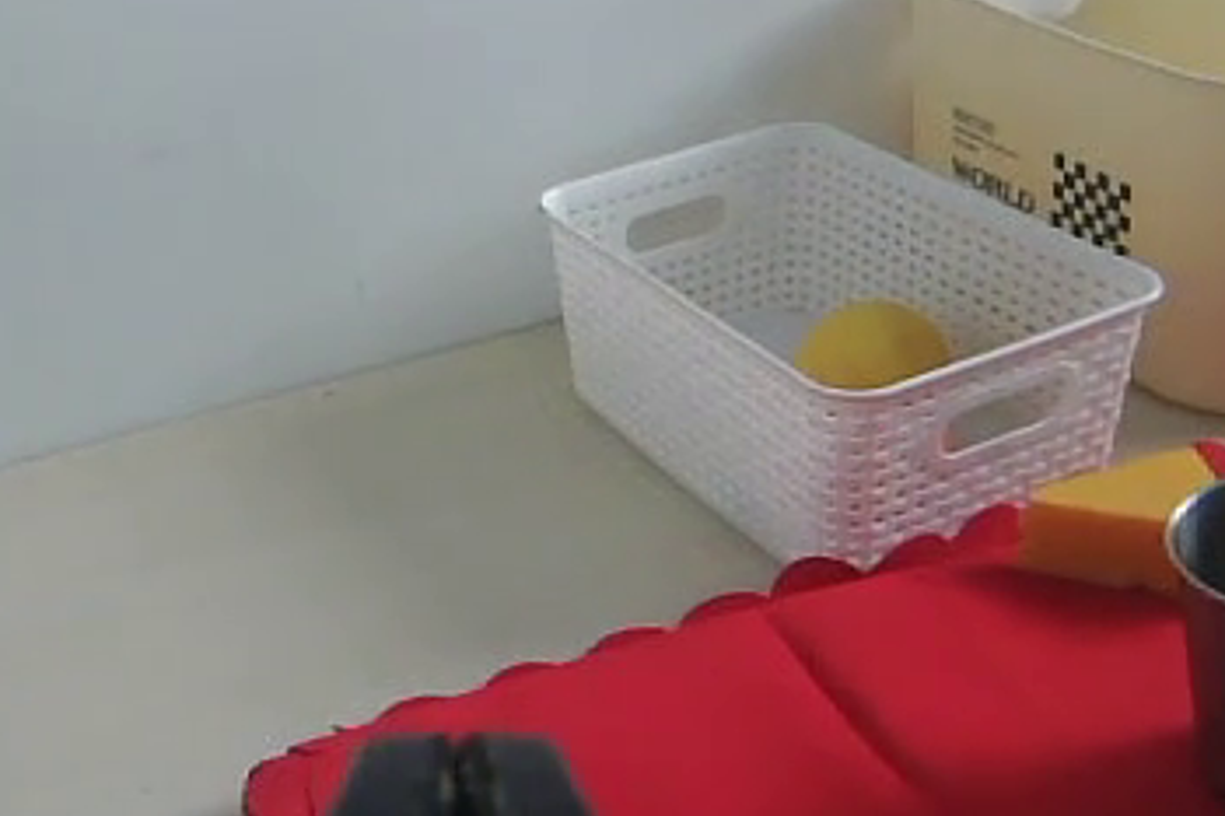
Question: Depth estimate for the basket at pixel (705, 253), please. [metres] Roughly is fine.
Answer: 0.77 metres from the camera.

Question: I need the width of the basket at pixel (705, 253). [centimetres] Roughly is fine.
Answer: 22 centimetres wide.

